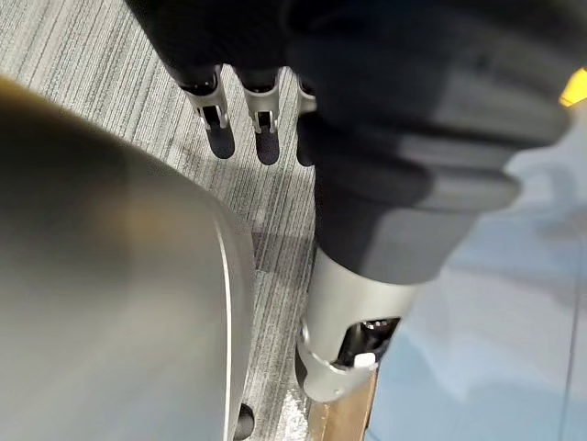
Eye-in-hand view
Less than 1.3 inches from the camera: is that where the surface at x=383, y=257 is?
Nope.
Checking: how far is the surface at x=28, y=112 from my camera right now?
73 millimetres.
